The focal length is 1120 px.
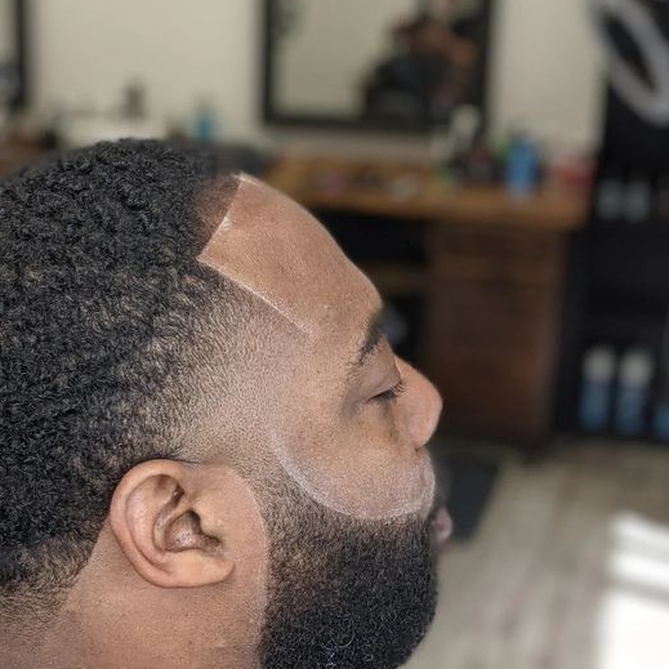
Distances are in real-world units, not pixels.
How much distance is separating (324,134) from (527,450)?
1216 millimetres

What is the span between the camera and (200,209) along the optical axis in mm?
744

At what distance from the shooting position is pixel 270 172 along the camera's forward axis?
11.3 ft

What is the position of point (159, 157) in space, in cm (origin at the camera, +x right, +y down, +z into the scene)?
(-12, -12, 77)

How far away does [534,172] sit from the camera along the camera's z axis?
333cm

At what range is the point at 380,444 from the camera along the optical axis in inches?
31.4

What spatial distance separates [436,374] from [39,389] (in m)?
2.79

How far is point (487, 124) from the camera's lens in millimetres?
3529

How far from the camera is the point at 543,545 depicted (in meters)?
2.91

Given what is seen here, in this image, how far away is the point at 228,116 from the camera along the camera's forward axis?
3.77 m

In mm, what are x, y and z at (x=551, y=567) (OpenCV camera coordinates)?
(539, 581, 2792)

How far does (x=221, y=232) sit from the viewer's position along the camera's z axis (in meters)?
0.74

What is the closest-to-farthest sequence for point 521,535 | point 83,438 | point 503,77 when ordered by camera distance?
point 83,438 < point 521,535 < point 503,77

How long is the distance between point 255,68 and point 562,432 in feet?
5.07

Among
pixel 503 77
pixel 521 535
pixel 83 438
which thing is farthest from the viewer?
pixel 503 77

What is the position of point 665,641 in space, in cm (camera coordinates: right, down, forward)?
(74, 68, 249)

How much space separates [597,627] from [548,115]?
165 cm

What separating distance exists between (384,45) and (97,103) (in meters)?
1.01

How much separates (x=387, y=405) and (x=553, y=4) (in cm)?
287

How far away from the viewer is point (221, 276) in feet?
2.38

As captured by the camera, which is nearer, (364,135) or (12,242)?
(12,242)

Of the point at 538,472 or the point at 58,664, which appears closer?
the point at 58,664

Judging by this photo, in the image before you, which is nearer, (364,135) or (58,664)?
(58,664)
